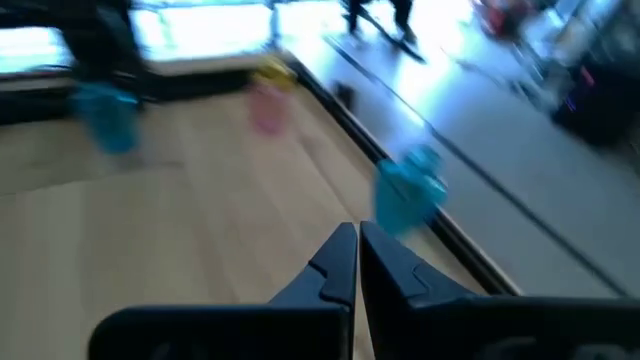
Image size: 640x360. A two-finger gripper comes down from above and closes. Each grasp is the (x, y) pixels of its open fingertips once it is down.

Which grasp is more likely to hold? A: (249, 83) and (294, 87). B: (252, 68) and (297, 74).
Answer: A

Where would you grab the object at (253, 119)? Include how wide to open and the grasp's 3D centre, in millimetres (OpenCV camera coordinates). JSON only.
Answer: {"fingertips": [[246, 88], [291, 94]], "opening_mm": 81, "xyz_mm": [-102, -162, 589]}

